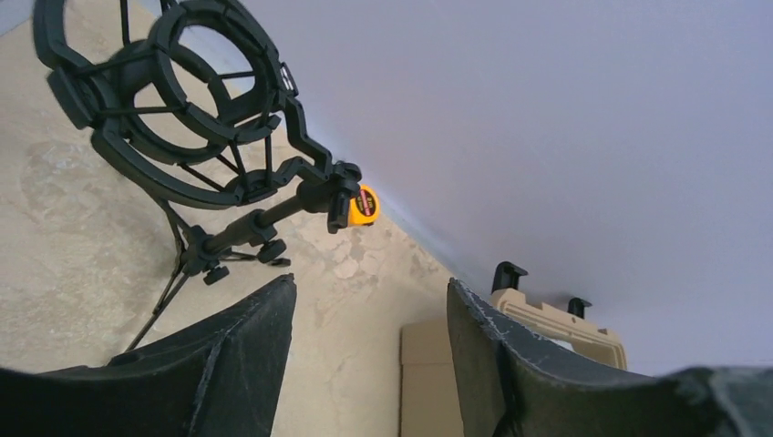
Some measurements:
[request] Along the approach direction, how far is the yellow tape measure past the fingertips? I need it in meters. A rough figure will do. Number only.
[reply] 0.30
[request] By how much, and which way, is the yellow tape measure off to the side of the gripper? I need it in meters. A rough figure will do. Number only. Count right as positive.
[reply] -0.03
